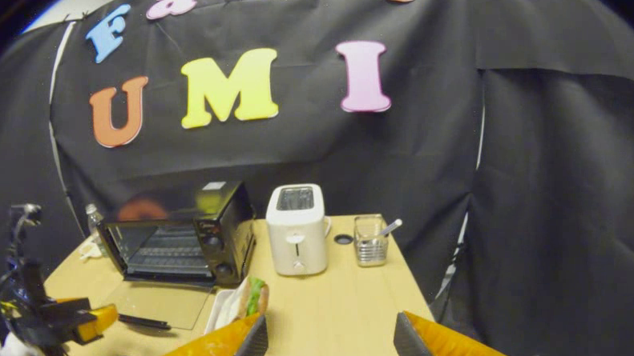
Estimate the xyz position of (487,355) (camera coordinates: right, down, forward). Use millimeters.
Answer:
(72, 79, 62)

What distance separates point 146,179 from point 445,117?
118.6 centimetres

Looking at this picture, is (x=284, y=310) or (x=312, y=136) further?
(x=312, y=136)

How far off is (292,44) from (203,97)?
38.3 cm

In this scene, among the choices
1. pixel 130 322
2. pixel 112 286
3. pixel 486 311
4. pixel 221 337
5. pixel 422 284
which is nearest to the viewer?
pixel 221 337

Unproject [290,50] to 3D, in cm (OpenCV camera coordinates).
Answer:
(-9.3, -51.9, 80.4)

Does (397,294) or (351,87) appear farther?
(351,87)

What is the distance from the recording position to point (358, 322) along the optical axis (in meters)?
0.399

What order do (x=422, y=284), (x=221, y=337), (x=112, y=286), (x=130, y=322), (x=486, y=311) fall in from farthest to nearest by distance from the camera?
(x=422, y=284) → (x=486, y=311) → (x=112, y=286) → (x=130, y=322) → (x=221, y=337)

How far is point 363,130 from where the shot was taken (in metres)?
0.864

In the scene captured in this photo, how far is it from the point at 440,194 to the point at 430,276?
1.512 ft

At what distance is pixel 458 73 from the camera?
2.593 feet

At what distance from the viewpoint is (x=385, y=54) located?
0.789 meters

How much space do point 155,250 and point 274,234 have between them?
1.147ft

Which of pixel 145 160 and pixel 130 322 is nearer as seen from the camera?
pixel 130 322

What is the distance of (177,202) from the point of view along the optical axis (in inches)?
21.85

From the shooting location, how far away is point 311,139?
87.4 cm

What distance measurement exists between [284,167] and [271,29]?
1.973ft

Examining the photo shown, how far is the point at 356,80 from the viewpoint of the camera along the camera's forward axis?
0.819 meters

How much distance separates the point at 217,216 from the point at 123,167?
0.761m

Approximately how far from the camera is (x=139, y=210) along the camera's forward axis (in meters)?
0.516

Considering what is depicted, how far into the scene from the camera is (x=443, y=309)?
1.008 m

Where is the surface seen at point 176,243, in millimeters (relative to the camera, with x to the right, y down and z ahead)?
(-386, 187, 603)
